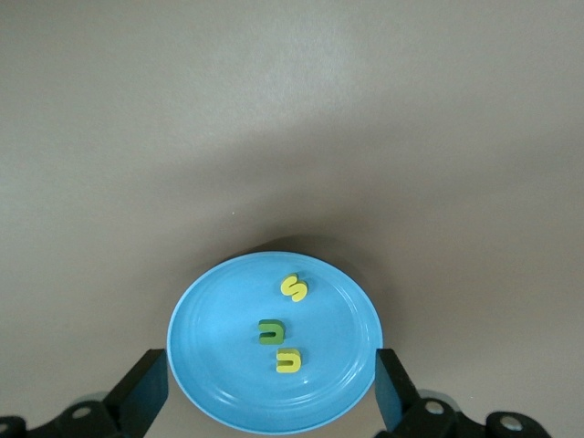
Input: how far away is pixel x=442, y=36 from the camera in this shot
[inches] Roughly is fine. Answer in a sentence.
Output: The camera is 11 inches from pixel x=442, y=36.
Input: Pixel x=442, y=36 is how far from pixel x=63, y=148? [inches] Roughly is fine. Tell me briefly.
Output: Estimated: 13 inches.
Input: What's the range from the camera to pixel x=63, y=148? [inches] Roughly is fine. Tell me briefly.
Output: Roughly 11 inches.
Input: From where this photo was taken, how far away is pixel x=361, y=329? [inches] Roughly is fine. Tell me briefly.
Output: Looks like 13 inches.
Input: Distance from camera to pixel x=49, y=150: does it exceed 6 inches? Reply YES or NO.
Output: YES.
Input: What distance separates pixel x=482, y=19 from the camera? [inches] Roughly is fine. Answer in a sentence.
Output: I'd say 11 inches.
